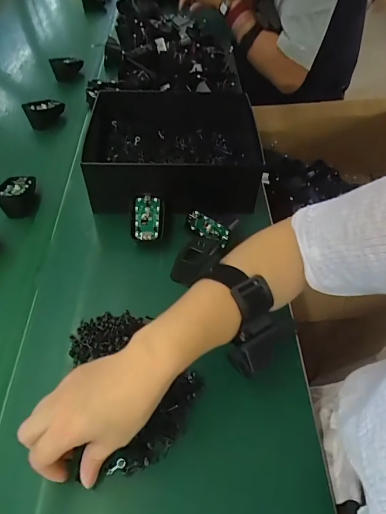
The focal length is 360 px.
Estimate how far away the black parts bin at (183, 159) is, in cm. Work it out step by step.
Edges: (82, 151), (262, 151)
Actual span ~ 26.7 cm
Span in pixels = 262 - 82 = 180 px
Distance from the camera = focal length * actual span / span in pixels = 360 * 26.7 / 180 = 53.4 cm
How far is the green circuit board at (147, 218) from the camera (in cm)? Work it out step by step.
Edges: (148, 195), (145, 241)
Actual span ~ 6.1 cm
Span in pixels = sqrt((148 - 145)**2 + (241 - 195)**2) = 46 px
Distance from the camera = focal length * actual span / span in pixels = 360 * 6.1 / 46 = 47.7 cm
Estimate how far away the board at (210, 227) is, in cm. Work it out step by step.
Edges: (186, 216), (228, 239)
Actual span ~ 6.3 cm
Span in pixels = sqrt((228 - 186)**2 + (239 - 216)**2) = 48 px
Distance from the camera = focal length * actual span / span in pixels = 360 * 6.3 / 48 = 47.2 cm
